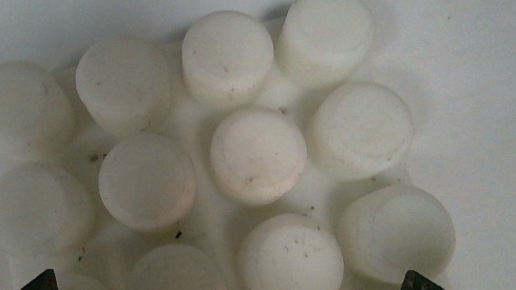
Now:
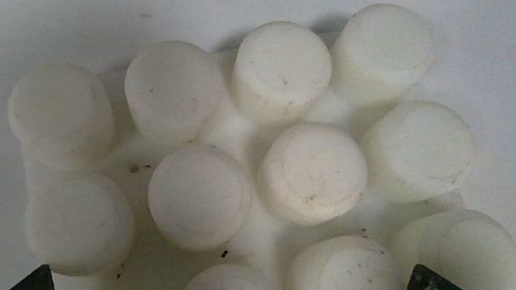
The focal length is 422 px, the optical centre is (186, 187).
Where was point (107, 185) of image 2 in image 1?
moved
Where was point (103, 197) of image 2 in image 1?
moved
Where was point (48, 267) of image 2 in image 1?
on the gripper
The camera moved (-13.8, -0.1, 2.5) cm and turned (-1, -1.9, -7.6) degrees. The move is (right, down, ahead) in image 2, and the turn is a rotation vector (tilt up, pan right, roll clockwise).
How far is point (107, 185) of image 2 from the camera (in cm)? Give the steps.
Match in image 1: it moved, so can't triangulate
Estimated depth ≈ 10.4 cm
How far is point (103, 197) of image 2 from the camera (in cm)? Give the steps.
Match in image 1: it moved, so can't triangulate
Estimated depth ≈ 10.2 cm
